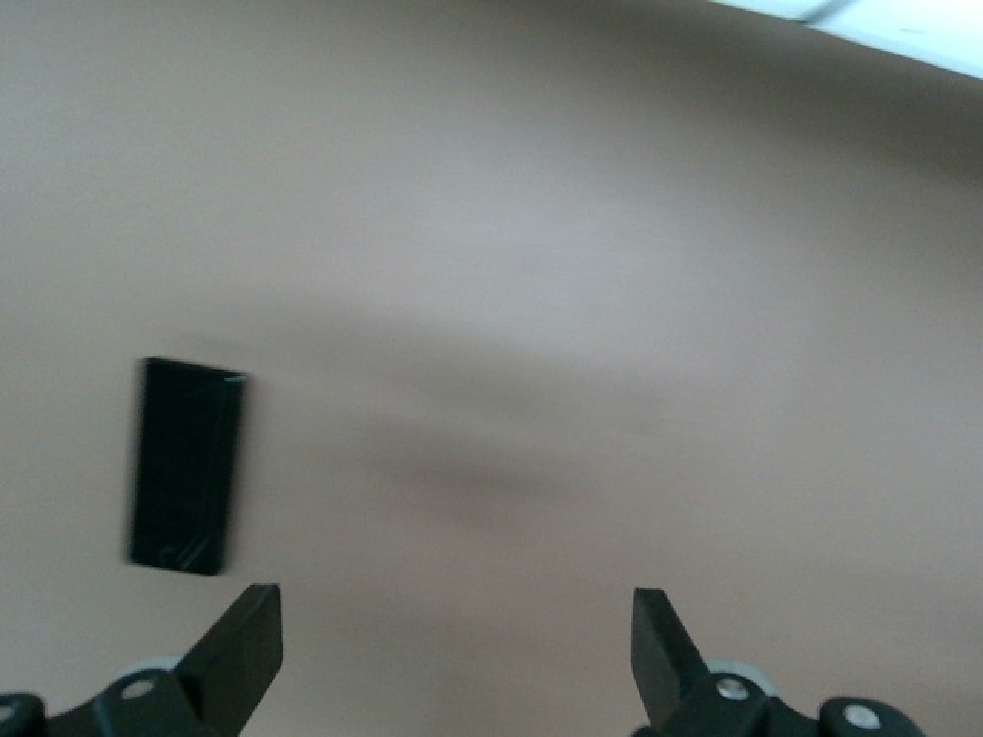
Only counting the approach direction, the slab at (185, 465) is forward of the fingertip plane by 26.1 centimetres.
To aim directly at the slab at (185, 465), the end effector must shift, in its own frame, down.
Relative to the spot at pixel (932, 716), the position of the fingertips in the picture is higher.
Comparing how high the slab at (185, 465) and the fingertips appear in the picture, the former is higher.
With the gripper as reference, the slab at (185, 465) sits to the left.
